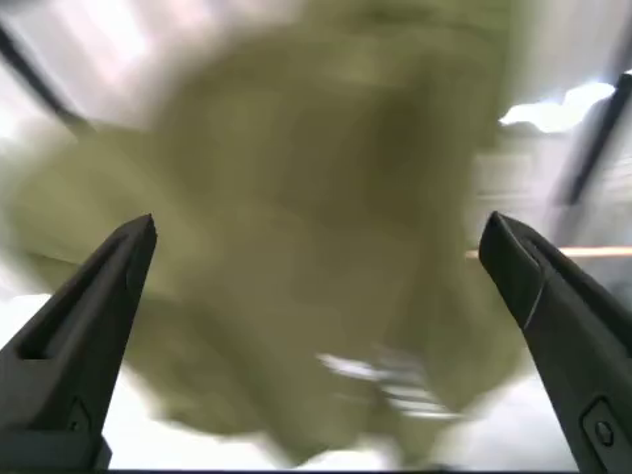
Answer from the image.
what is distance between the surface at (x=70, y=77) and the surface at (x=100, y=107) 10.4 centimeters
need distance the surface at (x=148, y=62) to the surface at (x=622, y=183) 109.1 centimeters
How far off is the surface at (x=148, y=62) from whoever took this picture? 102.1 centimeters
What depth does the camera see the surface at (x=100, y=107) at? 108.5 centimeters
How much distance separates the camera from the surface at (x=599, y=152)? 70.4 centimeters
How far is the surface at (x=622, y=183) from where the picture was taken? 90.4 centimeters
